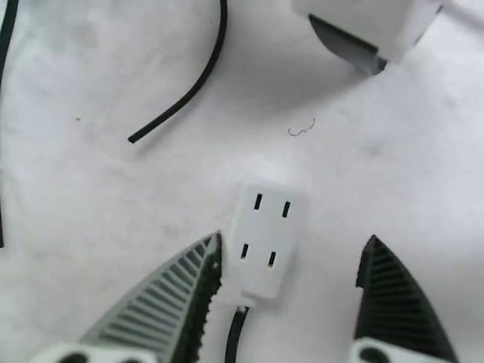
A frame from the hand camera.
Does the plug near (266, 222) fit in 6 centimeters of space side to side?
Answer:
yes
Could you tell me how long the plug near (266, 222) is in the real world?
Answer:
approximately 5.5 centimeters
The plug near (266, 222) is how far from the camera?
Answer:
approximately 16.3 centimeters
